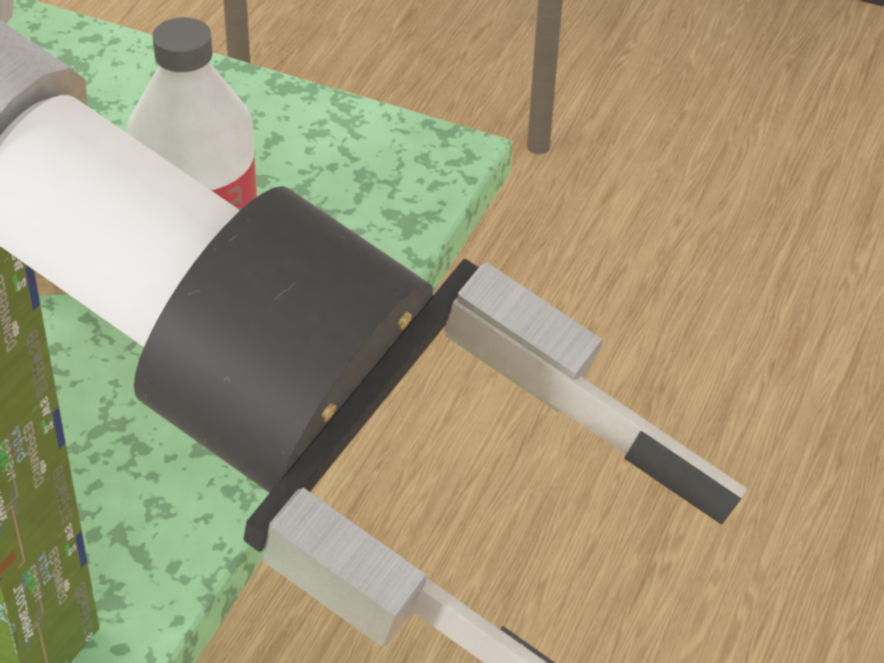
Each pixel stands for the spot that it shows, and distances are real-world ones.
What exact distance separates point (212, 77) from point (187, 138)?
3.4cm

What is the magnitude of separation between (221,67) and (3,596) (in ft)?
1.710

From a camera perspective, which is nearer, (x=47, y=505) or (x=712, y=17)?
(x=47, y=505)

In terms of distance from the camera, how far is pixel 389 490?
180.9 cm

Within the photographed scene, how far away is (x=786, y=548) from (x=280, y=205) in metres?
1.375

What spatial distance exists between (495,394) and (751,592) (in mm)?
347

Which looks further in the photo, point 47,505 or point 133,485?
point 133,485

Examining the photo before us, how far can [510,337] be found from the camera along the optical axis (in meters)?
0.489

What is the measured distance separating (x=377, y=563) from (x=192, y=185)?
4.52 inches

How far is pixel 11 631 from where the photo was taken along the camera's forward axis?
0.824 metres

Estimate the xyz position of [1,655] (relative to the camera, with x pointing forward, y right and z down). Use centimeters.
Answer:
(84.6, -20.5, 15.1)

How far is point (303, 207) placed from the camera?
476mm

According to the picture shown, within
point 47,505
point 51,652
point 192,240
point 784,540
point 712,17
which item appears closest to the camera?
point 192,240

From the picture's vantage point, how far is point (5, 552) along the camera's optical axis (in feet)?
2.603

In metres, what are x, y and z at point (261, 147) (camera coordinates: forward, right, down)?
(1.173, -0.117, -0.119)

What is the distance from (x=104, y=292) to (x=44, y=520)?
36.2 cm

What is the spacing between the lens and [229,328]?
1.485 ft

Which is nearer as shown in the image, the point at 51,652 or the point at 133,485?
the point at 51,652

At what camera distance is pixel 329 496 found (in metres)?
1.801

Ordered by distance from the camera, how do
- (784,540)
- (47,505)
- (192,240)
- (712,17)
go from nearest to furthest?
(192,240)
(47,505)
(784,540)
(712,17)

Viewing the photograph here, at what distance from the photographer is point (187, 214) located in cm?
47.5

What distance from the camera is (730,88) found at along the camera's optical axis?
2287mm

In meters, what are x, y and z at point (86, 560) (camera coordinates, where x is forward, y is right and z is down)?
(0.864, -0.169, 0.109)
